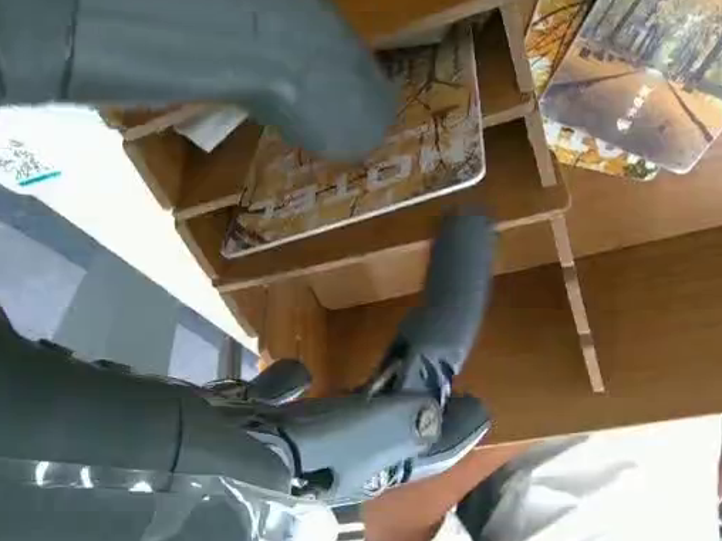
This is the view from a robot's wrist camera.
delta depth the point at (27,323) vs the point at (718,392)? In cm, please. 203.2 centimetres
delta depth the point at (2,223) vs the point at (582,395)? In cm, please. 147.4 centimetres
delta depth the point at (628,327) vs the point at (664,53)? In cm, please. 3.2 centimetres
